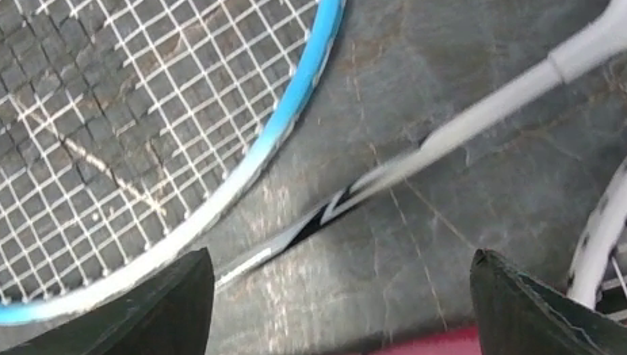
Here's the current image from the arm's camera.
Pixel (115,42) is how far from the camera? No need to be exact.
8 inches
What's the distance to pixel (92,290) from the camera position? No need to be exact.
8 inches
How far from the camera would you say pixel (597,197) is? No need to be exact.
6 inches
Can you tell how far pixel (565,325) is from the camera? No need to be exact.
4 inches
